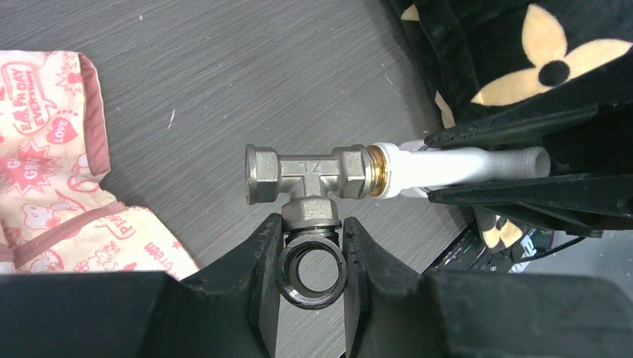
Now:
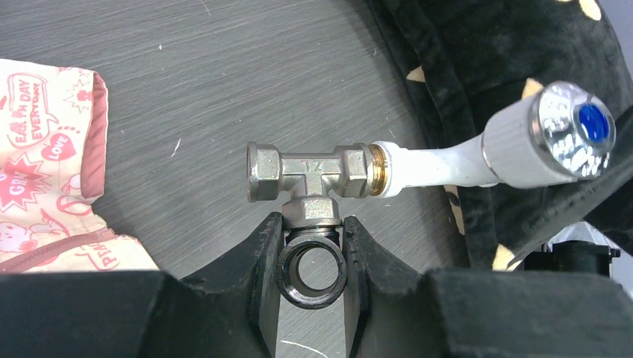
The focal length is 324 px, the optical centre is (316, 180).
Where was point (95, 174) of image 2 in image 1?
[99, 153]
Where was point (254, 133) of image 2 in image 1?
[246, 95]
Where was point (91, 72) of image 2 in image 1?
[76, 54]
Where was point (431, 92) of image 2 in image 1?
[427, 32]
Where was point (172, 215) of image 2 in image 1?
[176, 183]
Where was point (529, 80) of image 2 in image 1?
[531, 6]
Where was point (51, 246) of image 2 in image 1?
[72, 221]
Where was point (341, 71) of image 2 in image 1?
[330, 19]
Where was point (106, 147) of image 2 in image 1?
[105, 125]
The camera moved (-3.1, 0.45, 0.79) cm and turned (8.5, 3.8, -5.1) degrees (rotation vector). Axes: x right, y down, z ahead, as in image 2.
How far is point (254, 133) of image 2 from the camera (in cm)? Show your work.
In image 1: (246, 95)
Lens distortion: small
Corrected for the turn = (246, 95) rotated by (-8.5, -3.8, 5.1) degrees = (231, 137)
Shift in x = 231 − 254 = -23 px
Pixels from centre = 231 − 316 = -85 px
Depth = (focal length × move right − pixels from centre × move ahead) / shift = (324 × (-3.1) − (-85) × 0.79) / (-23) = (-1004.4 − (-67.15)) / (-23) = -937.25 / (-23) = 40.8 cm
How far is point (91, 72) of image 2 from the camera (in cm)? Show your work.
In image 1: (76, 54)
Lens distortion: small
Corrected for the turn = (76, 54) rotated by (-8.5, -3.8, 5.1) degrees = (65, 80)
Shift in x = 65 − 91 = -26 px
Pixels from centre = 65 − 316 = -251 px
Depth = (focal length × move right − pixels from centre × move ahead) / shift = (324 × (-3.1) − (-251) × 0.79) / (-26) = (-1004.4 − (-198.29)) / (-26) = -806.11 / (-26) = 31.0 cm
